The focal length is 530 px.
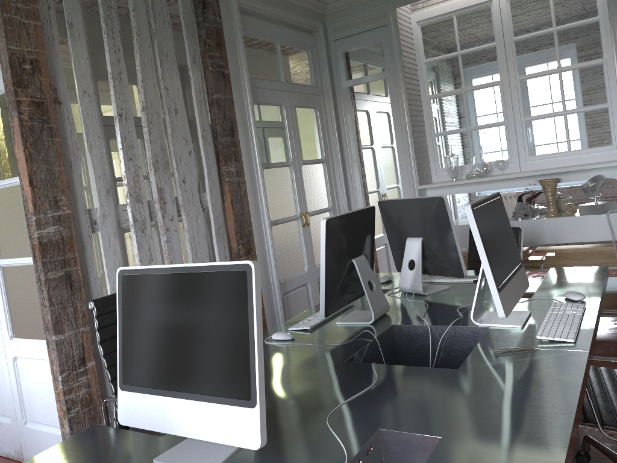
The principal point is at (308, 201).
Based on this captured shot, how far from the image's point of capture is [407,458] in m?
1.32

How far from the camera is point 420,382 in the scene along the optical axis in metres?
1.60

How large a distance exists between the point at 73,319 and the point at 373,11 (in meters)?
3.31

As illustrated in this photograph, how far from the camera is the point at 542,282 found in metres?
2.57

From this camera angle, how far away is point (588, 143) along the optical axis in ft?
13.2

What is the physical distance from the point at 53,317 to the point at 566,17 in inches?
156

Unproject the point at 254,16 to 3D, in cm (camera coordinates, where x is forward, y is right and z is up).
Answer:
(389, -39, 135)

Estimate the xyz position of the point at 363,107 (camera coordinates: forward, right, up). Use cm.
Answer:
(525, 54, 93)

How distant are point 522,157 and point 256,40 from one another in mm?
2266

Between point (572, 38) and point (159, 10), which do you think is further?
point (572, 38)

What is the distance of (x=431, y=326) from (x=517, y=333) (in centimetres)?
35

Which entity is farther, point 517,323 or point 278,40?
point 278,40

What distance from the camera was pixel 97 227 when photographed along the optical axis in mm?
2605

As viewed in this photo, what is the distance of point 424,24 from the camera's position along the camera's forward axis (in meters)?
4.57

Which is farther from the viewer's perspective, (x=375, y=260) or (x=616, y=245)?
(x=375, y=260)

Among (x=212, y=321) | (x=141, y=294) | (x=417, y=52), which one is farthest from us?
(x=417, y=52)

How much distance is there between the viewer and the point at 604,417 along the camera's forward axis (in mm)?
1788

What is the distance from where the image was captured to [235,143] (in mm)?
3461

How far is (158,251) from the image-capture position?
4.85 metres

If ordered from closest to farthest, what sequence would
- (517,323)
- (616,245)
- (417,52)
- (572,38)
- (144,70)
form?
(517,323), (144,70), (616,245), (572,38), (417,52)

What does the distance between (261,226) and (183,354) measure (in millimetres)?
2300

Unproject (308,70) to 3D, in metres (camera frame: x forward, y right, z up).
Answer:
(4.46, 0.00, 1.09)

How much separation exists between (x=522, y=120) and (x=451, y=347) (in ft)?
8.84
